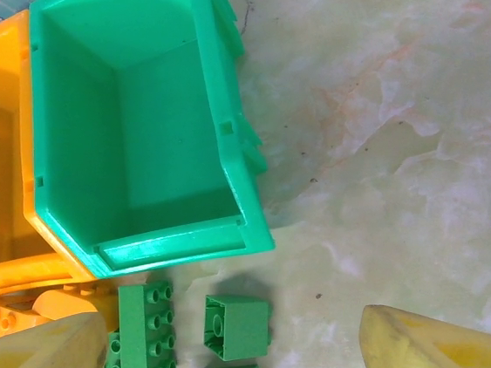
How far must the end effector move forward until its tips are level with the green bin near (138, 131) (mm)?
Roughly 195 mm.
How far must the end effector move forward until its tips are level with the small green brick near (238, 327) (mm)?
Roughly 75 mm.
